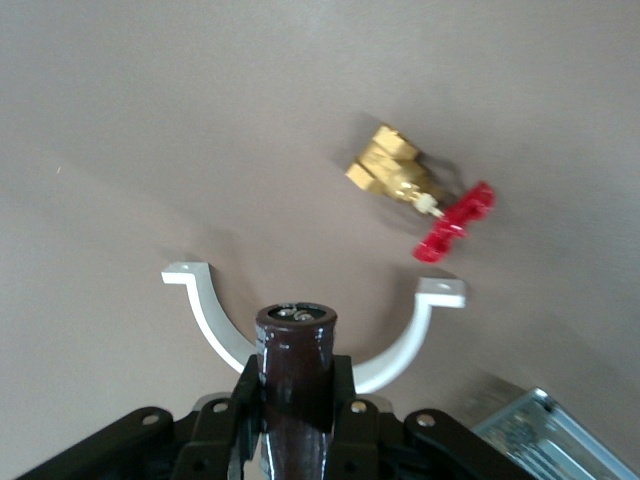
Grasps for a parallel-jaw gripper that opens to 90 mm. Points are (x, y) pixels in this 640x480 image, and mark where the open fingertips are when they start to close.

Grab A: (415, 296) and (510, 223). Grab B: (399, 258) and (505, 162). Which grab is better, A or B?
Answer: B

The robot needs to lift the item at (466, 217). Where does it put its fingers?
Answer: [[401, 243], [502, 183]]

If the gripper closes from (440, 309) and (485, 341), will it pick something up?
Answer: No

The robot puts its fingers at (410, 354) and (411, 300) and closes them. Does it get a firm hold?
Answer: No

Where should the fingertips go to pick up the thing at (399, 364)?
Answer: [[388, 315], [432, 346]]

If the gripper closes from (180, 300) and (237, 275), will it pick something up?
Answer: Yes

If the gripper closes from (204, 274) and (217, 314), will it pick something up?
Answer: No

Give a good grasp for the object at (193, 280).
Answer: [[195, 326], [242, 300]]

